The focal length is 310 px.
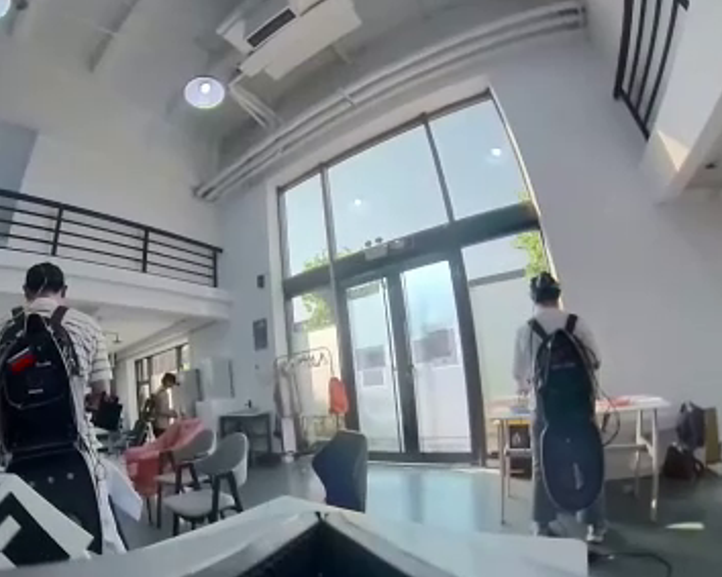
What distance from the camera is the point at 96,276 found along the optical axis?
3.054 m

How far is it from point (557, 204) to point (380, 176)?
2.272 m

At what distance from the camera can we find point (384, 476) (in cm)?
288.2

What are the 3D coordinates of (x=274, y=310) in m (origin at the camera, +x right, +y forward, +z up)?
(-1.259, 4.380, -0.303)

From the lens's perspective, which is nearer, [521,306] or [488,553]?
[488,553]

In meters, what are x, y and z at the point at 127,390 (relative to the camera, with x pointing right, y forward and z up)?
(-4.871, 5.101, -1.930)

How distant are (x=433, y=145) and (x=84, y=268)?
4.576 m

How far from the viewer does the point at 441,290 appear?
353.9cm

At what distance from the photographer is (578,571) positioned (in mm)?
270

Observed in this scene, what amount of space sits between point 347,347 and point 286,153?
316.8cm

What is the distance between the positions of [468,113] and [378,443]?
436.2 cm

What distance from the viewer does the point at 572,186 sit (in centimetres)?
284.2

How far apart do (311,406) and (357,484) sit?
9.902 ft

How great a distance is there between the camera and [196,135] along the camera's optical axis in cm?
507.6

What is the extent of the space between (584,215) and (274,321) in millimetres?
3949

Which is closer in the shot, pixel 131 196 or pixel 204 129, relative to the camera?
pixel 131 196

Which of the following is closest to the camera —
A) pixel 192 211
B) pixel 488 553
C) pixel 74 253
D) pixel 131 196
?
pixel 488 553

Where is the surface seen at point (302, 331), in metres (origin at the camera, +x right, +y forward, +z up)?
(-0.840, 4.379, -0.607)

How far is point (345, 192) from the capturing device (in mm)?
4526

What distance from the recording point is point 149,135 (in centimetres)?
423.9

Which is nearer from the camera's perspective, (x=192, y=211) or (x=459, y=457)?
(x=459, y=457)

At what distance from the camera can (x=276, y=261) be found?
15.407 feet

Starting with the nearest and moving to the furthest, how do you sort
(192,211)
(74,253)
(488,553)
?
(488,553)
(74,253)
(192,211)
